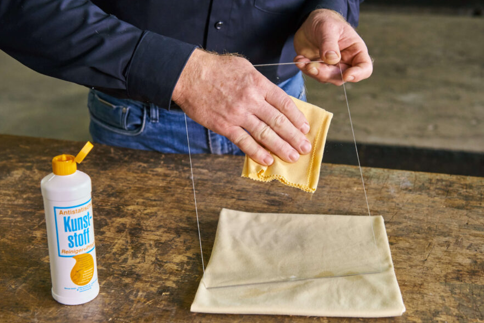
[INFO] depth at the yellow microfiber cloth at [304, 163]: 1069mm
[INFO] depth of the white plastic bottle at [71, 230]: 915mm
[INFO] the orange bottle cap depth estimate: 907mm
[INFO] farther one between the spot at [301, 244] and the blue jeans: the blue jeans
